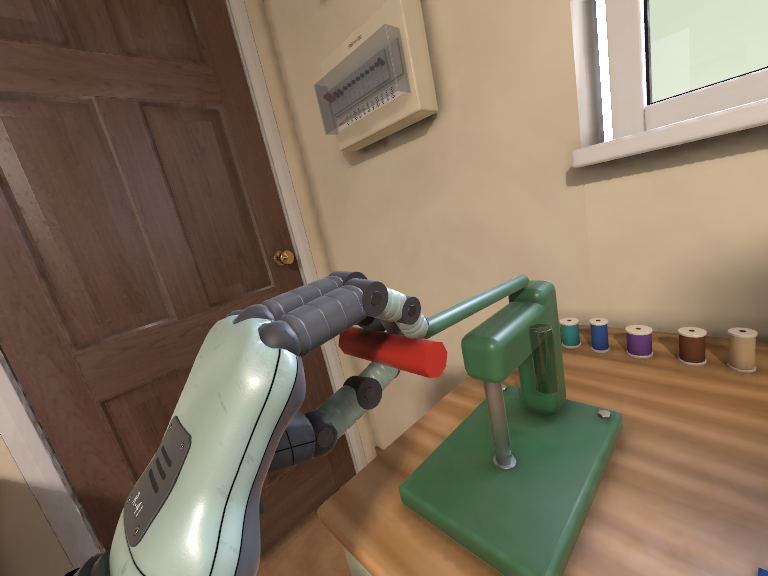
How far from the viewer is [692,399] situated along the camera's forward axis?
16.54 inches

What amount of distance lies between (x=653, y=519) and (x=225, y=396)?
1.260 feet

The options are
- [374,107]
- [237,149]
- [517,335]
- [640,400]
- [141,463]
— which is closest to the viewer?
[517,335]

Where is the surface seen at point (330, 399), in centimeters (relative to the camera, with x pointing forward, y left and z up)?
(21.8, 3.6, -7.5)

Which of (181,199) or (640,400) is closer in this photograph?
(640,400)

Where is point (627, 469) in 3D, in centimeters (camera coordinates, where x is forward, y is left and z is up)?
(34.5, -25.9, -19.3)

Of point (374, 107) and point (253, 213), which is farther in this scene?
point (253, 213)

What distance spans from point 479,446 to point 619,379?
0.268 meters

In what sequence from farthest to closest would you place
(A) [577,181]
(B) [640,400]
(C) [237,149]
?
(C) [237,149] → (A) [577,181] → (B) [640,400]

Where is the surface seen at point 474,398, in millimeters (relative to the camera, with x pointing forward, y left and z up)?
(522, -146, -178)

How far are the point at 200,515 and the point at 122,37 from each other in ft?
4.189

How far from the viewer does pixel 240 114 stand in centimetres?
109.7

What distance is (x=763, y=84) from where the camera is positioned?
486mm

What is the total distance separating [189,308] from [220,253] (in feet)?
0.651

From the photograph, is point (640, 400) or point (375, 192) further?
point (375, 192)

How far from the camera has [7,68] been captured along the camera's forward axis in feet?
2.456

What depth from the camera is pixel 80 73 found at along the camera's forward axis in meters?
0.831

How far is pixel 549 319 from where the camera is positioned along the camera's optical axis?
0.380 m

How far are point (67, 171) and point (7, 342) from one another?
0.434 m

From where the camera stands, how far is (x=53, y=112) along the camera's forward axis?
80.4 cm

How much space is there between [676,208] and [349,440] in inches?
53.39

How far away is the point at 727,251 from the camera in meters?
0.507

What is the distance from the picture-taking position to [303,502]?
128.3 centimetres
